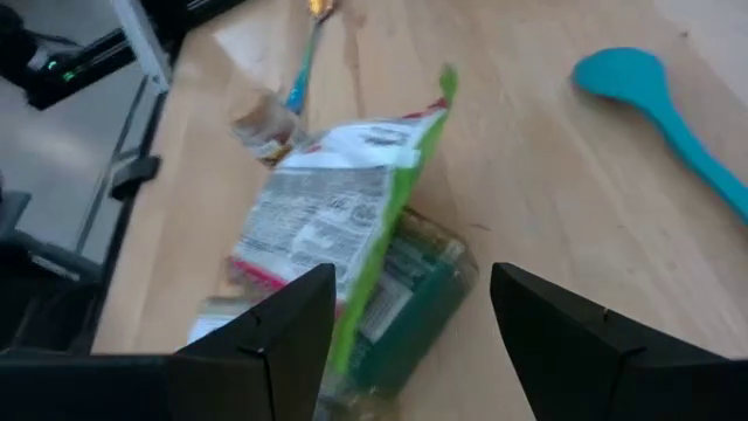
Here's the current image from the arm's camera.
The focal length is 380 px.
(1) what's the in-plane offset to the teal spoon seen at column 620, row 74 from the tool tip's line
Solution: Shift it 11.6 centimeters to the right and 5.5 centimeters up.
